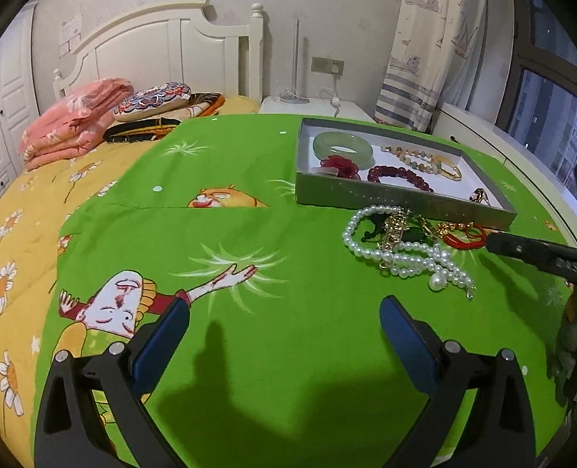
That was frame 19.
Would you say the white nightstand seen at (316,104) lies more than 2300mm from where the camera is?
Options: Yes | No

No

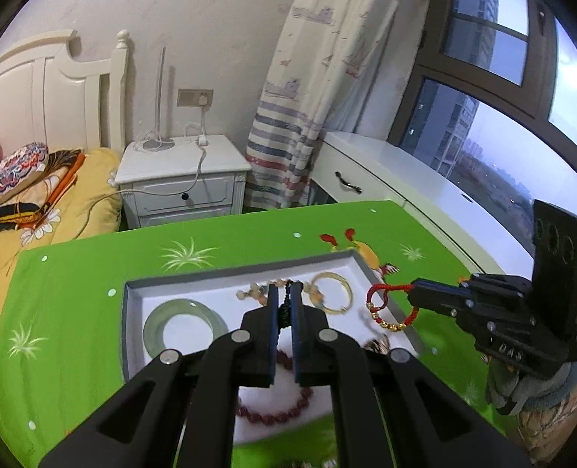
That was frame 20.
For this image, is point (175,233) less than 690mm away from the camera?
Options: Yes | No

Yes

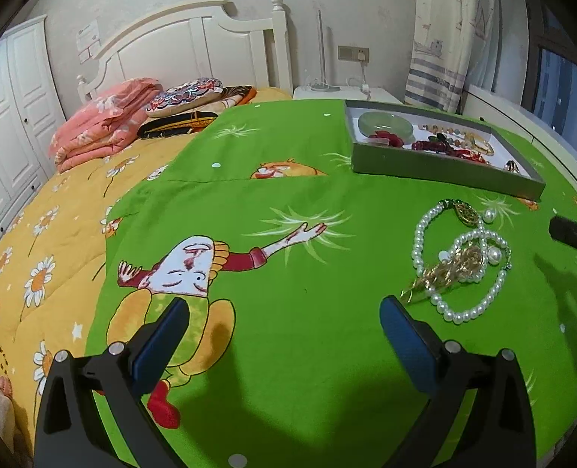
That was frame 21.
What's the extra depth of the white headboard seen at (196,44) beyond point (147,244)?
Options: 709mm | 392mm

709mm

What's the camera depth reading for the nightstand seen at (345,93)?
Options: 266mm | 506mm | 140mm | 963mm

963mm

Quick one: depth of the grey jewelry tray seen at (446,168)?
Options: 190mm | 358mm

190mm

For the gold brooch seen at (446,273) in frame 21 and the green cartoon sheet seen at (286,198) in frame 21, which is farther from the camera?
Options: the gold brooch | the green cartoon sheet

the green cartoon sheet

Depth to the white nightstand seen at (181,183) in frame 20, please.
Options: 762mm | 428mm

762mm

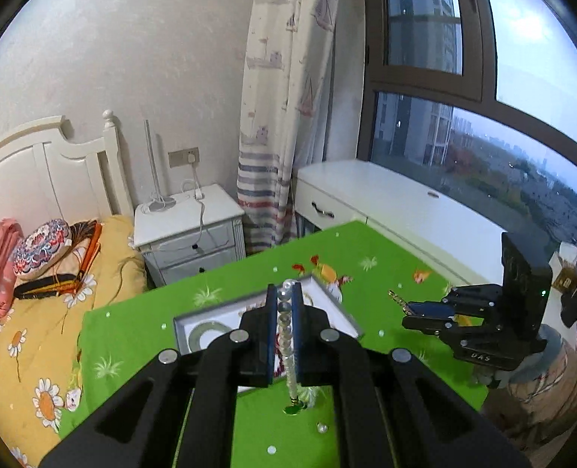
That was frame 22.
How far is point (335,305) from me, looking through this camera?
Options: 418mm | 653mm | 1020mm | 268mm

418mm

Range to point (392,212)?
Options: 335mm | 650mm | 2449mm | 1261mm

650mm

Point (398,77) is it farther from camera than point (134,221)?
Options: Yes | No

No

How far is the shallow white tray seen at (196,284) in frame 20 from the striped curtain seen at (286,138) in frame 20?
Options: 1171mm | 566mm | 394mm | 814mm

814mm

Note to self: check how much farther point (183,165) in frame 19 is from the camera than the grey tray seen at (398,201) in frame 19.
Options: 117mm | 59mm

59mm

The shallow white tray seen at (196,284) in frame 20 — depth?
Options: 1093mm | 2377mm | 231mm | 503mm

231mm

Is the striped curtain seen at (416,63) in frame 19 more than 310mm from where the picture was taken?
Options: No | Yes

Yes

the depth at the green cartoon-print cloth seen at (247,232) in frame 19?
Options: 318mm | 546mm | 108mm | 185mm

185mm

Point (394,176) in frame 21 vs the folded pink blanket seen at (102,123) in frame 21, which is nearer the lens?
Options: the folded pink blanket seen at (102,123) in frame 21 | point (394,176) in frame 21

point (394,176) in frame 21

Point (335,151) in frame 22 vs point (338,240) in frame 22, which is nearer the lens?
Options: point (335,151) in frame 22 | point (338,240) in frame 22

point (338,240) in frame 22

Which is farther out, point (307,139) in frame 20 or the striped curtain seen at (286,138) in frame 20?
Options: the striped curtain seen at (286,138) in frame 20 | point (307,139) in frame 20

the striped curtain seen at (286,138) in frame 20

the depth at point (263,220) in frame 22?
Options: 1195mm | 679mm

1195mm

